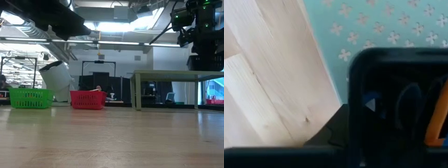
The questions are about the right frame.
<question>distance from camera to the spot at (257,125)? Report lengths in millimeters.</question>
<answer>263 mm</answer>
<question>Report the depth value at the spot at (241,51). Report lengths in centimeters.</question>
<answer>22.5 cm</answer>
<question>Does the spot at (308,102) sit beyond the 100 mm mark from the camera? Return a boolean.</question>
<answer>true</answer>
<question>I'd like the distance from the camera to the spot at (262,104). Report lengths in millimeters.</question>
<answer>252 mm</answer>
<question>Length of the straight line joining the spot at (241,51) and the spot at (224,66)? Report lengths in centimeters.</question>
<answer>3.2 cm</answer>
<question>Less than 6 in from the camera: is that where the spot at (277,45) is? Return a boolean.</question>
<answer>false</answer>
